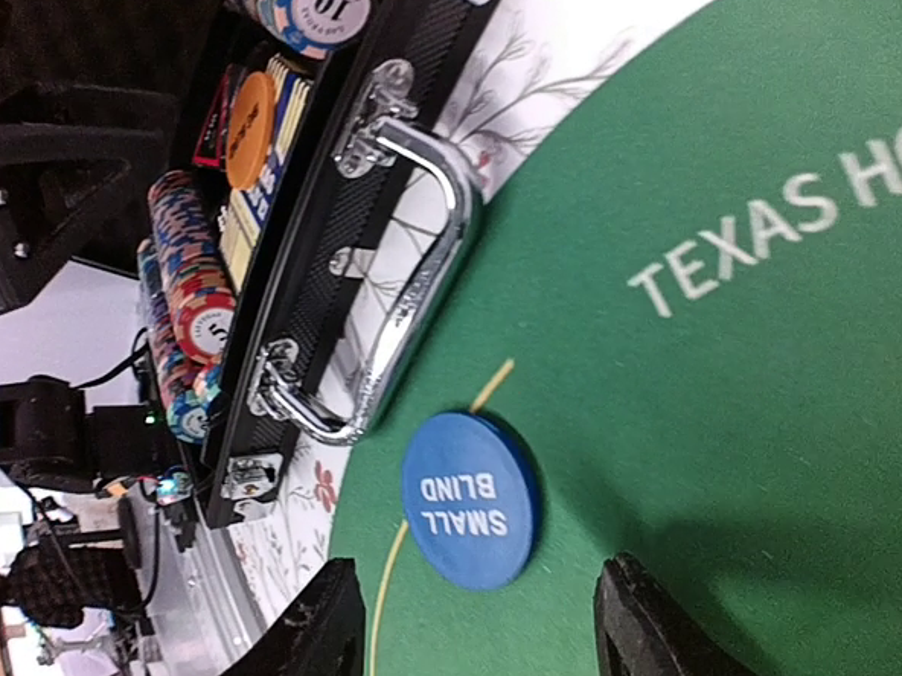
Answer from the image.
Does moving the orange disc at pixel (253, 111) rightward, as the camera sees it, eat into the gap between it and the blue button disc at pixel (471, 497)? Yes
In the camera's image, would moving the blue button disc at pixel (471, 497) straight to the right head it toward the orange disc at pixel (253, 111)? No
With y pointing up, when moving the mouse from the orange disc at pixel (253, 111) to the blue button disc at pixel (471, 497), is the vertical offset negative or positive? Negative
